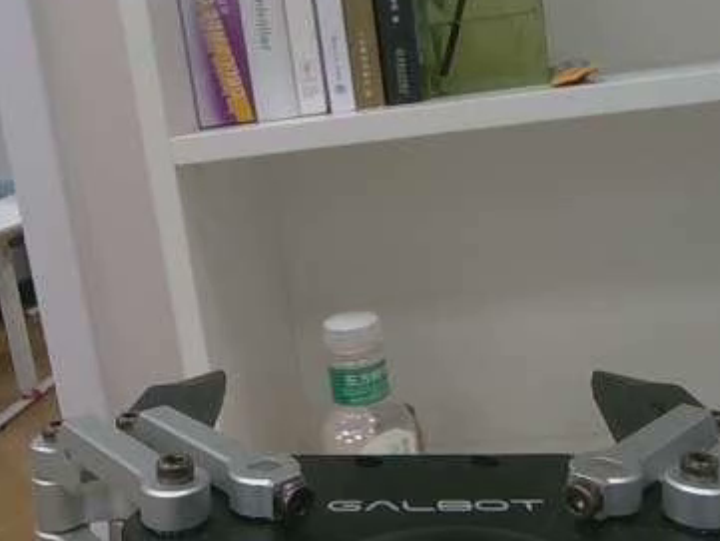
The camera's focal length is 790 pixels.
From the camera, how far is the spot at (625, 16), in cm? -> 66.9cm
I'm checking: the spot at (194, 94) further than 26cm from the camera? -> Yes
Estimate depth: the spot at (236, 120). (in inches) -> 21.8in
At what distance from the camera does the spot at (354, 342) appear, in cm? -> 54.1cm
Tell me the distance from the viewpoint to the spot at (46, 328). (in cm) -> 81.1cm
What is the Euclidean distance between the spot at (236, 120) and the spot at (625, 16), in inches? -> 14.2in
